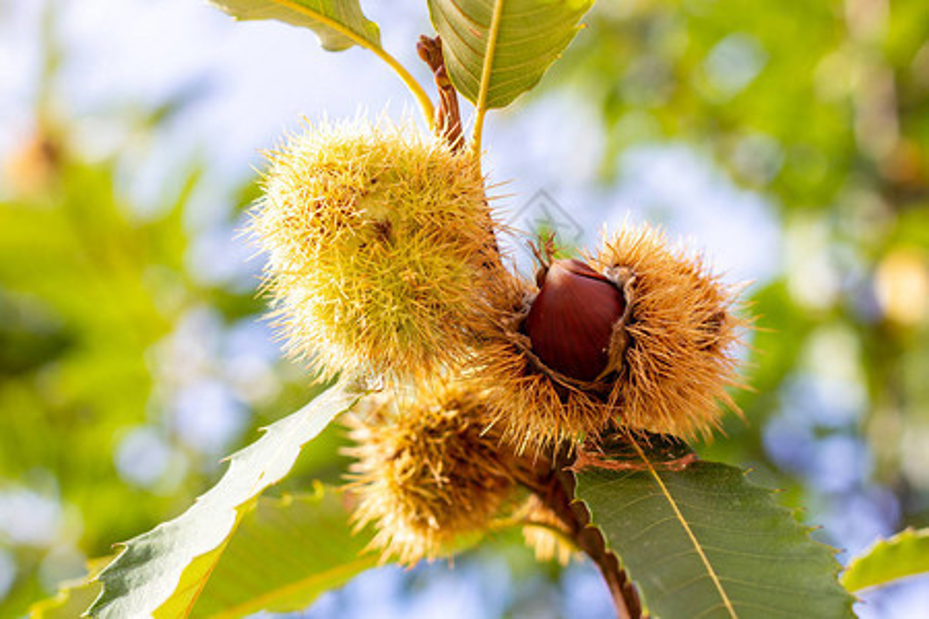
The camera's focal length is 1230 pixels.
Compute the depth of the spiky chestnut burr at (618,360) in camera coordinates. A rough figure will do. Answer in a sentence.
The spiky chestnut burr at (618,360) lies at roughly 0.29 m from the camera.
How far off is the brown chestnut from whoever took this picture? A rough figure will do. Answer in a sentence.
The camera's distance to the brown chestnut comes out to 0.28 m.
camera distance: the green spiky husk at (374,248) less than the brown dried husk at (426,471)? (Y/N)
Y
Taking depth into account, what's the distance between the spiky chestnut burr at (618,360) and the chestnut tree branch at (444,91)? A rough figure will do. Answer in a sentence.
The vector from the spiky chestnut burr at (618,360) to the chestnut tree branch at (444,91) has a length of 0.08 m.
